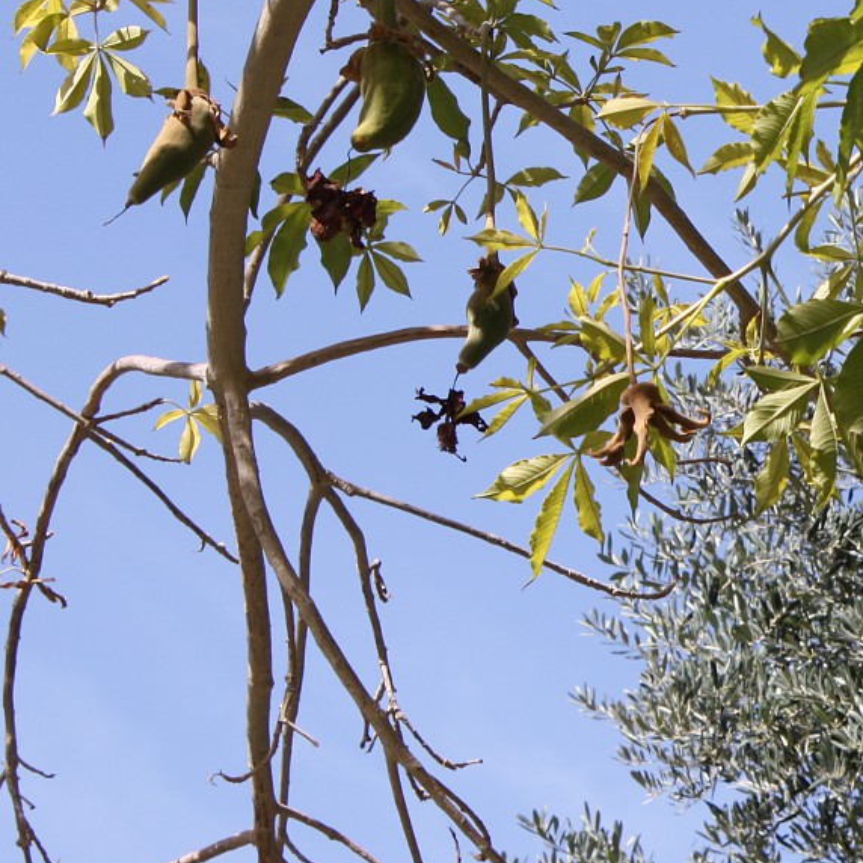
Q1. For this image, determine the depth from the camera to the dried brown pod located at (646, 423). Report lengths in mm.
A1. Maybe 1616 millimeters.

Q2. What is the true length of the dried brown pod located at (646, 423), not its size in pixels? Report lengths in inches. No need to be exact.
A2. 3 inches.

